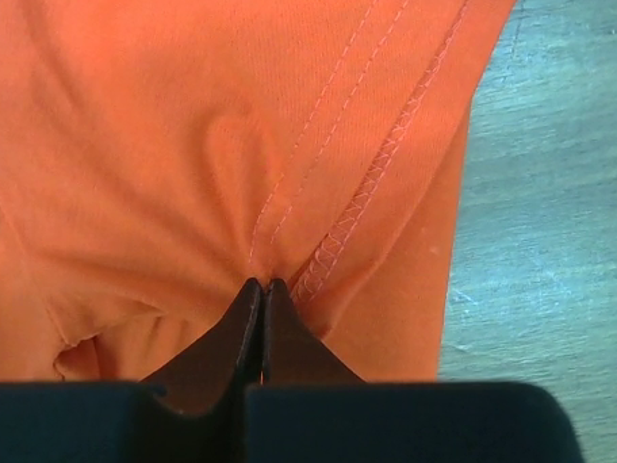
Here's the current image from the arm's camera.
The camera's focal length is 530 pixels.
Query: quick q: point 35,356 farther from cam than point 393,20?
Result: yes
Query: What distance is there between point 393,20 and point 35,356, in centimeters?
Result: 14.6
Query: Estimate depth: point 146,244. Use centimeters.
Result: 15.2
Query: what is distance of point 168,347 to the camera
Use centimeters.
Result: 16.2
Query: how far point 168,347 from point 23,226
Use centimeters.
Result: 5.6
Query: Please compute the straight-line distance between point 587,206 and point 146,244. Use centimeters.
Result: 12.4
